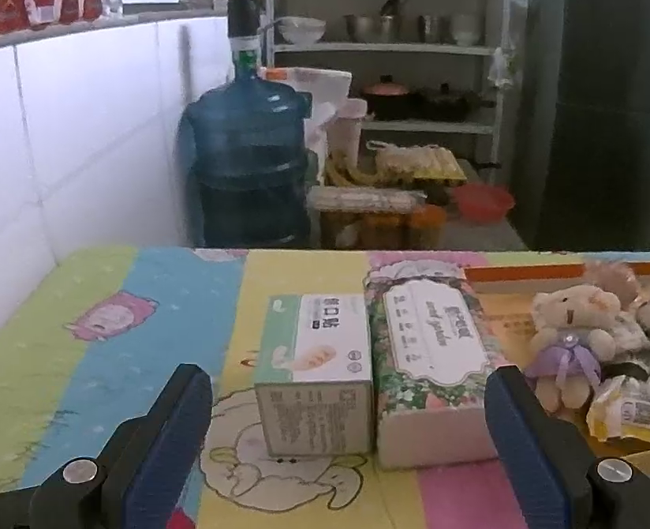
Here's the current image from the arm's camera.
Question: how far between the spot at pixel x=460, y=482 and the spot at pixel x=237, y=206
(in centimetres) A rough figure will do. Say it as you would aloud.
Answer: Ninety centimetres.

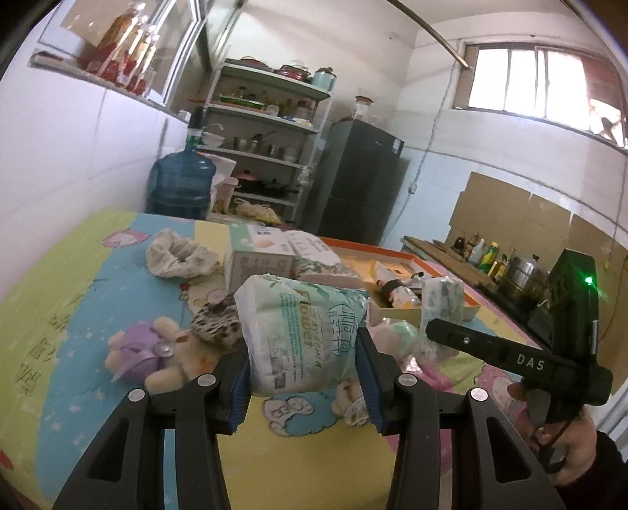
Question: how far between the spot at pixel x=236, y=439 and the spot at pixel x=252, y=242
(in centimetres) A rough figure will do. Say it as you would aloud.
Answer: Nineteen centimetres.

